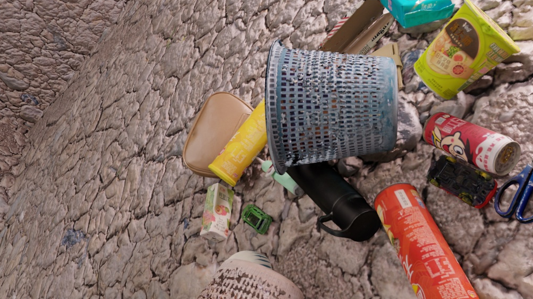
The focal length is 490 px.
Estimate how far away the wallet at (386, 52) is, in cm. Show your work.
Edge pixels: (374, 50), (403, 87)
Actual size parallel to the image plane ≈ 8.6 cm
Size in pixels = √((403 − 374)² + (87 − 50)²) = 47 px
Distance from the camera = focal length × actual size / size in pixels = 490 × 8.6 / 47 = 89.7 cm
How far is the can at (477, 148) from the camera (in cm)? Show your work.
Edge pixels: (424, 126), (518, 161)
Actual size parallel to the image plane ≈ 14.2 cm
Size in pixels = √((518 − 424)² + (161 − 126)²) = 100 px
Distance from the camera = focal length × actual size / size in pixels = 490 × 14.2 / 100 = 69.6 cm
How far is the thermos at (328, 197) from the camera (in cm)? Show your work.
Edge pixels: (297, 165), (365, 240)
Actual size parallel to the image plane ≈ 17.6 cm
Size in pixels = √((365 − 297)² + (240 − 165)²) = 101 px
Distance from the camera = focal length × actual size / size in pixels = 490 × 17.6 / 101 = 85.4 cm
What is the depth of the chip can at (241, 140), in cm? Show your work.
Edge pixels: (264, 100), (209, 169)
Actual size parallel to the image plane ≈ 19.2 cm
Size in pixels = √((264 − 209)² + (169 − 100)²) = 88 px
Distance from the camera = focal length × actual size / size in pixels = 490 × 19.2 / 88 = 106.9 cm
